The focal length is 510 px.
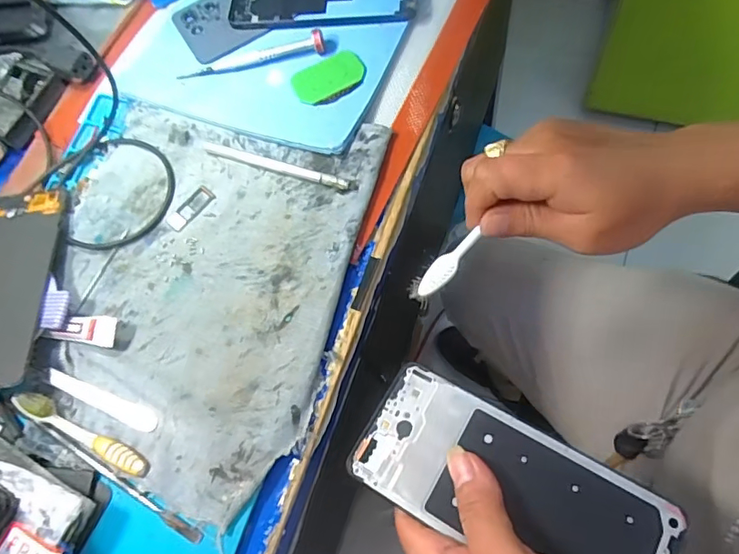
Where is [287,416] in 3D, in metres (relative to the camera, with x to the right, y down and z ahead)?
(-0.051, 0.086, 0.315)

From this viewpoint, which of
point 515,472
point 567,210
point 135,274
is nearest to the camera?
point 515,472

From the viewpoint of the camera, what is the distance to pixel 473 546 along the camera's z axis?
0.746 feet

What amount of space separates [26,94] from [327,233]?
11.88 inches

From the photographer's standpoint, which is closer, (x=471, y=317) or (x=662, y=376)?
(x=662, y=376)

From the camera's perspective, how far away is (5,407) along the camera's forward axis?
34.0 cm

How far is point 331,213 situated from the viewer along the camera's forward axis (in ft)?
1.184

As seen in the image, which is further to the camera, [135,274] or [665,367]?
[665,367]

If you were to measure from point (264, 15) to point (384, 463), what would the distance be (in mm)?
367

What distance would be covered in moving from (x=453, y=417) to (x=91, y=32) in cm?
47.5

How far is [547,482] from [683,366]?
11.43 inches

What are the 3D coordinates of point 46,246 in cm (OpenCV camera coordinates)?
(-23.8, -2.3, 37.6)

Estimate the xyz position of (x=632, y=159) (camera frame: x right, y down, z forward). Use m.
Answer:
(0.146, -0.065, 0.282)

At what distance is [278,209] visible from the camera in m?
0.369

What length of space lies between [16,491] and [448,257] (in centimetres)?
28.2

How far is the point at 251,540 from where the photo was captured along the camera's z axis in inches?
11.86

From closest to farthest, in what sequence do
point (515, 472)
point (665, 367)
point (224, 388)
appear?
point (515, 472)
point (224, 388)
point (665, 367)

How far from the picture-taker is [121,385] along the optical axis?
13.16 inches

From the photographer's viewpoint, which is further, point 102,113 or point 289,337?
point 102,113

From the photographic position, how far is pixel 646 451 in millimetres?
459

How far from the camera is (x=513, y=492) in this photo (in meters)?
0.256

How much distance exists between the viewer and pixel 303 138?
1.232 ft

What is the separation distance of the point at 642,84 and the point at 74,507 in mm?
1238
